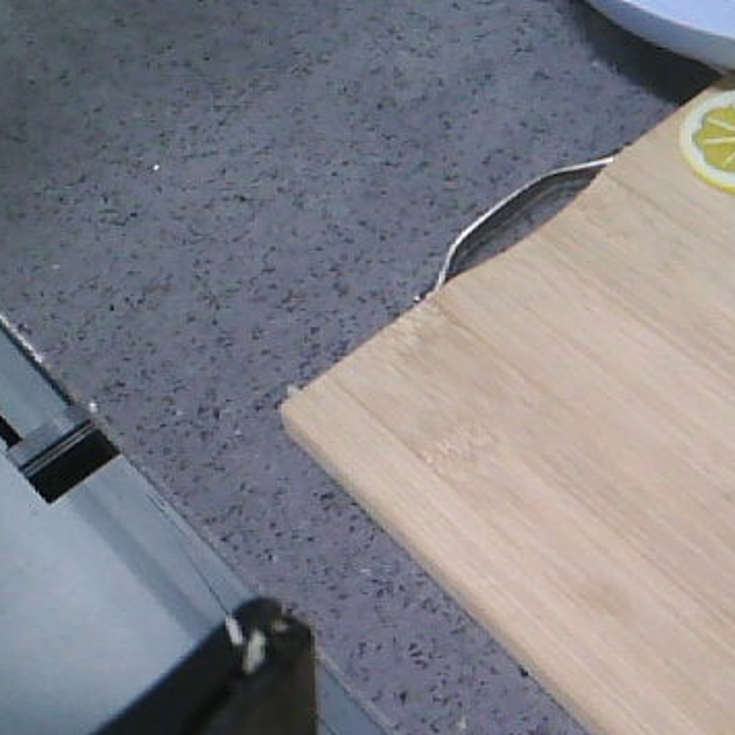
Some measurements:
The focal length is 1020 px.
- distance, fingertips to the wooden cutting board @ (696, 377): 23 cm.
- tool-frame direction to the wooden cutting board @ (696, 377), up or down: Down.
